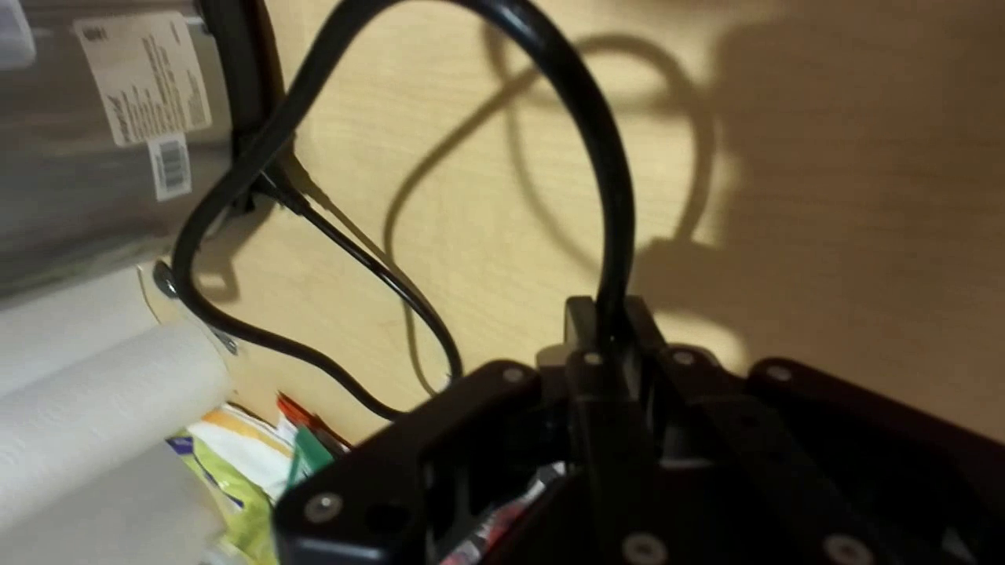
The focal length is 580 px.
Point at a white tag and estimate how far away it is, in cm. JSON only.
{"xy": [169, 147], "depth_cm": 32.2}
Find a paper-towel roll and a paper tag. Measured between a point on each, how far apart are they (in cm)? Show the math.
Paper-towel roll: pixel (89, 417), depth ≈ 52.4 cm
Paper tag: pixel (137, 45), depth ≈ 29.2 cm
Difference across the image ≈ 30.9 cm
Depth difference = 52.4 − 29.2 = 23.2 cm
Straight-line distance = √(difference across the image² + depth difference²) = √(30.9² + 23.2²) = 38.6 cm
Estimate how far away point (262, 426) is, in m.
0.60
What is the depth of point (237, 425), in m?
0.61
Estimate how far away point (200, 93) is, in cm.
32.3
